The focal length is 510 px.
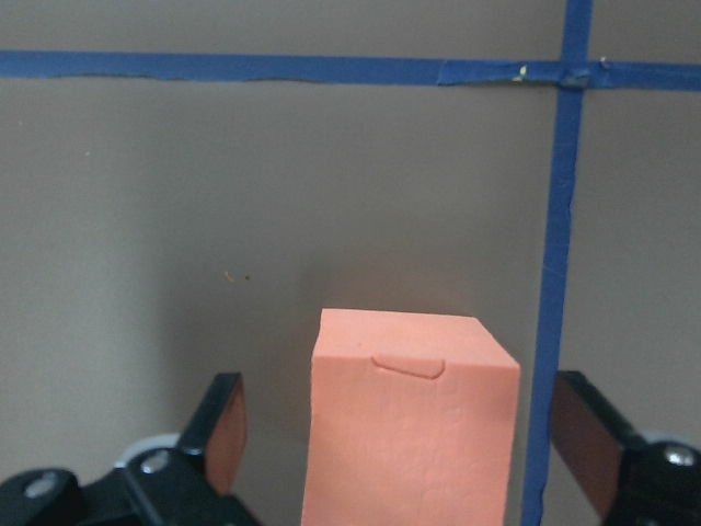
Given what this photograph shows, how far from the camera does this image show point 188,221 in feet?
0.65

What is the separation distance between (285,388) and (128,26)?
0.15m

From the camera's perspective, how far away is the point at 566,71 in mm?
190

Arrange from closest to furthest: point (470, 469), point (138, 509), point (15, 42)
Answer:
1. point (138, 509)
2. point (470, 469)
3. point (15, 42)

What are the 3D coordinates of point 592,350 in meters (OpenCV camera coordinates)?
(0.093, 0.035, 0.204)

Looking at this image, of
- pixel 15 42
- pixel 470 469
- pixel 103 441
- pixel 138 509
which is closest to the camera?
pixel 138 509

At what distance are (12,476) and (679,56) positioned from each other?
312 millimetres

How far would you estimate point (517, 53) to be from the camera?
7.42 inches

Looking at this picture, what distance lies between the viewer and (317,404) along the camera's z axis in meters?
0.14

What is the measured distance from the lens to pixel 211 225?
0.20m

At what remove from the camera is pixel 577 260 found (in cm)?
19.9

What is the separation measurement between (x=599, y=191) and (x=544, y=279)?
3.9cm

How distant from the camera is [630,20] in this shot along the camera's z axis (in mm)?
187

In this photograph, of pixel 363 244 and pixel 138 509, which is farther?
pixel 363 244

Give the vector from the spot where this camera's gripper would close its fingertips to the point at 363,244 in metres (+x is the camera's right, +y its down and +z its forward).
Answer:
(-0.010, -0.045, 0.039)

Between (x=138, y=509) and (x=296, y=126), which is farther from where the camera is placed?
(x=296, y=126)

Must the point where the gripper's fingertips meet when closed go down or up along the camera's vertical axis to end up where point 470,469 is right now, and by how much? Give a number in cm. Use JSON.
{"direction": "down", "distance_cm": 2.1}

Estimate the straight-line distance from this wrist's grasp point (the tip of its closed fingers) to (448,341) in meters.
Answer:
0.02

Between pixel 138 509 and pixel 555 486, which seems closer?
pixel 138 509

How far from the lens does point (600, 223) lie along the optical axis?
0.20 meters

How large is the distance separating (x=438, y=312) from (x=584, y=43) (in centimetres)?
11.4

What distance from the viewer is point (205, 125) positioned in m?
0.19

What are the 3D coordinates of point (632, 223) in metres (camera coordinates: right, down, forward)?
(0.105, -0.015, 0.197)

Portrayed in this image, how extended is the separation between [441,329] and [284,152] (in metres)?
0.09

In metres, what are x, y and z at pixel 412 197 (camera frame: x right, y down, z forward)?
(0.020, -0.024, 0.196)

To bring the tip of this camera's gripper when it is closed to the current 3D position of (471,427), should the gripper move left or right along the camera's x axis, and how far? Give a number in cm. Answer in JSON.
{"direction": "right", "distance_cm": 2.0}

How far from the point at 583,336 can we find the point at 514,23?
0.12m
